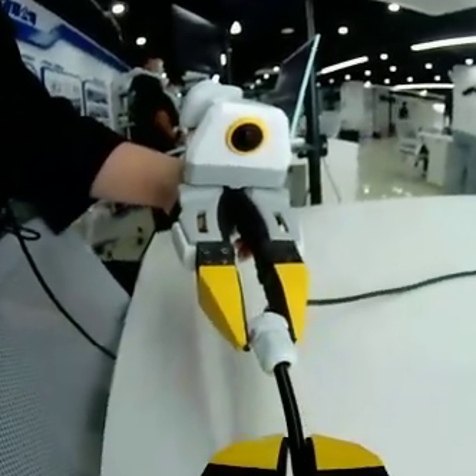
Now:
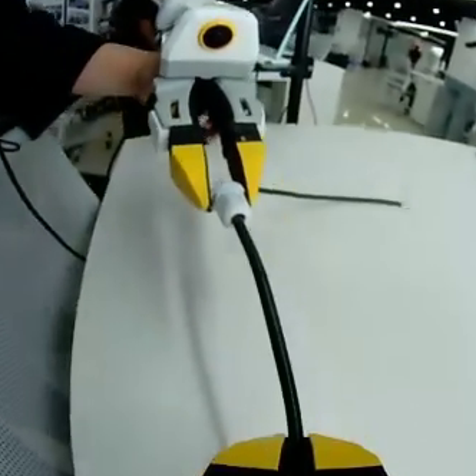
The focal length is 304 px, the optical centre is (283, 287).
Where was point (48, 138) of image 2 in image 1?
[73, 235]
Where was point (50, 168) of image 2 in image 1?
[76, 262]
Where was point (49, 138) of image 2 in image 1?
[74, 236]
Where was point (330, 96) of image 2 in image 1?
[349, 173]
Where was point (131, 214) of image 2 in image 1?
[162, 311]
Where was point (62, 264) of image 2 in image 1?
[91, 359]
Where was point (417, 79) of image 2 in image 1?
[427, 140]
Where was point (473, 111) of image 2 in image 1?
out of view
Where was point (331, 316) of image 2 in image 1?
[384, 404]
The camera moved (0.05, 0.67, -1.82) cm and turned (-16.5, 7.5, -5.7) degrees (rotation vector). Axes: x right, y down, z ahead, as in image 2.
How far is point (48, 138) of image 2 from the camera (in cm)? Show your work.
In image 1: (73, 235)
Lens distortion: too large to triangulate
Estimated depth ≈ 26.0 cm
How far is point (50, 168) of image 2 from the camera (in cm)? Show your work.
In image 1: (76, 262)
Lens distortion: too large to triangulate
Estimated depth ≈ 26.2 cm
